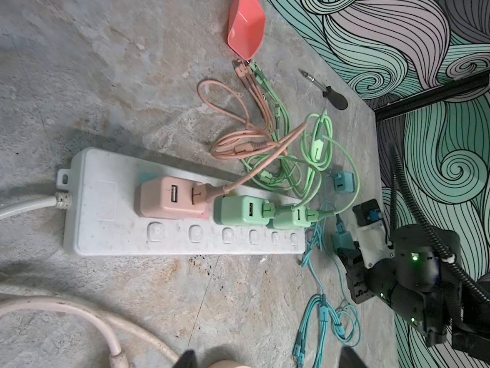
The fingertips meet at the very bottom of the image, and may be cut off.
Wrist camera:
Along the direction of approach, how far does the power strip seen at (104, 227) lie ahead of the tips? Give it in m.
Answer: 0.125 m.
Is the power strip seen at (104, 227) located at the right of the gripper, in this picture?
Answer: No.
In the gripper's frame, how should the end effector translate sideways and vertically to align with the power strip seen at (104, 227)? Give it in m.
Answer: Left 0.124 m and down 0.026 m.
